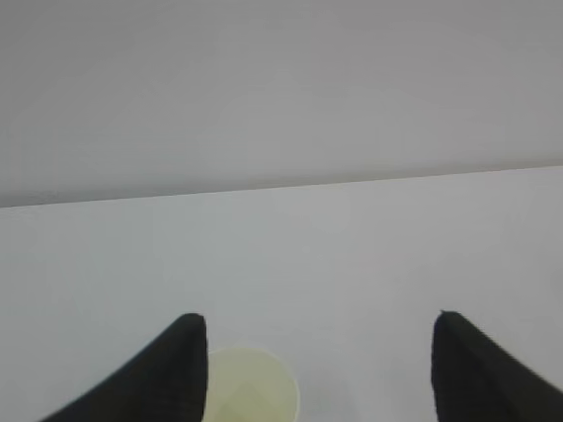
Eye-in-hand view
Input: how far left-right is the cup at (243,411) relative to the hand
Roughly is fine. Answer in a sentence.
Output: Laterally, the cup at (243,411) lies away from the gripper tips by 5 cm left.
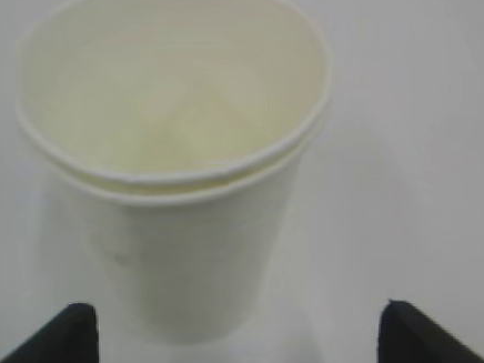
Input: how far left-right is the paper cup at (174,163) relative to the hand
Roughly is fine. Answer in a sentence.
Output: Laterally, the paper cup at (174,163) lies away from the gripper tips by 2 cm left.
